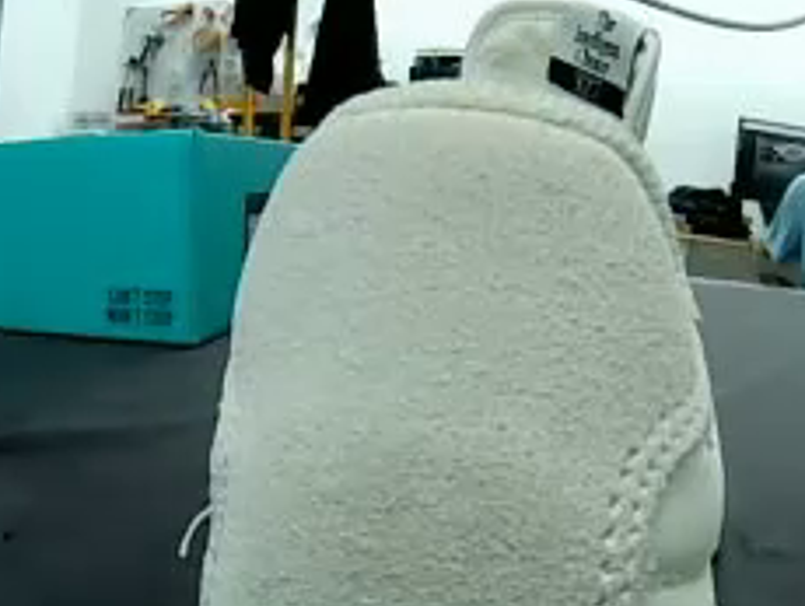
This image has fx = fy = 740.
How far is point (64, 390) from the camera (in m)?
0.350
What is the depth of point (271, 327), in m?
0.069
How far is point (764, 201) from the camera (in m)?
2.812
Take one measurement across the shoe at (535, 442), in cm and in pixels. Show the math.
Real span ≈ 5.1 cm
Edges: (217, 417), (720, 457)
Span in the image = √((720 − 217)² + (457 − 417)²) = 505 px
